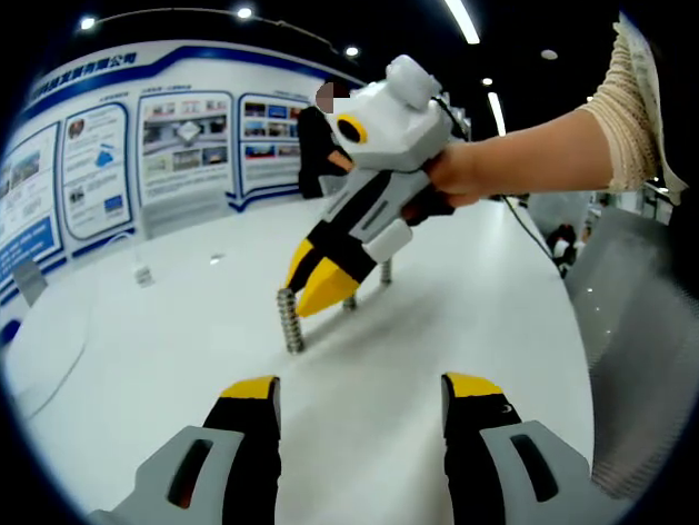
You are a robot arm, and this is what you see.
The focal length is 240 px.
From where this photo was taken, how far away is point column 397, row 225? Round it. It's about 15 centimetres away.
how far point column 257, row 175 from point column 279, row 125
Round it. That's roughly 62 centimetres.
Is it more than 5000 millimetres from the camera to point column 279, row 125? nope
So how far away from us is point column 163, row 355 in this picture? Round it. 17 centimetres, roughly.
